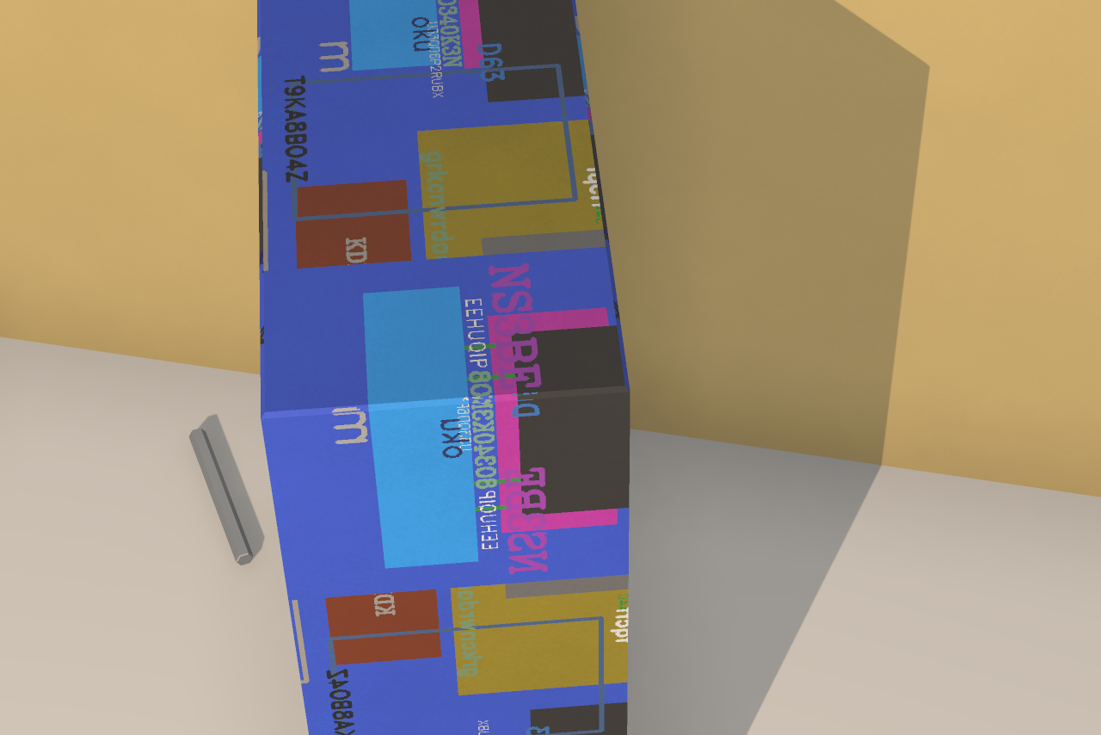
whats closer to the camera the surface at [254, 285] or the surface at [385, 645] The surface at [385, 645]
What's the depth of the surface at [588, 438] in this frame (mm)? Roughly 446 millimetres
i need the depth for the surface at [643, 348]
Report lengths in mm. Roughly 674 millimetres
How far is it from the surface at [643, 348] over to the surface at [385, 645] (mm)? Roughly 205 millimetres
The surface at [938, 297] from the surface at [588, 438], distance (mm)? Roughly 214 millimetres
Depth of the surface at [938, 297] from the viewer (mm)? Roughly 638 millimetres
How far away from the viewer does the surface at [633, 322] sit (mm)? Roughly 667 millimetres
